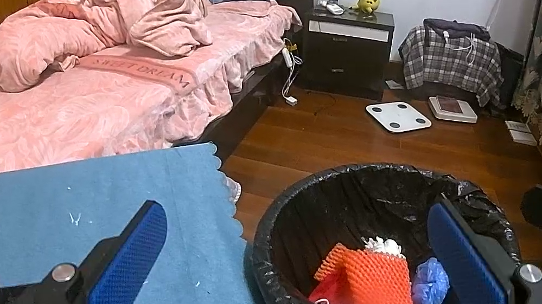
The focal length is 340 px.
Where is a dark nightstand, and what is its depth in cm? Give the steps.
Position in the image: (348, 49)
Endpoints: (302, 44), (389, 57)
Span in pixels = sqrt((389 - 302)^2 + (57 - 44)^2) = 88 px
Real span ≈ 50.2 cm
Distance = focal length * real span / span in pixels = 340 * 50.2 / 88 = 194.0 cm
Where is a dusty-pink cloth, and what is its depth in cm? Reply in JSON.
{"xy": [112, 120], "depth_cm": 73.2}
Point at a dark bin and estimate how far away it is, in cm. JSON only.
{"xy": [348, 203], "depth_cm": 51.0}
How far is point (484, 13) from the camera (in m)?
1.86
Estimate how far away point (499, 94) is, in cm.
183.7
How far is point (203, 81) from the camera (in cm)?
108.4
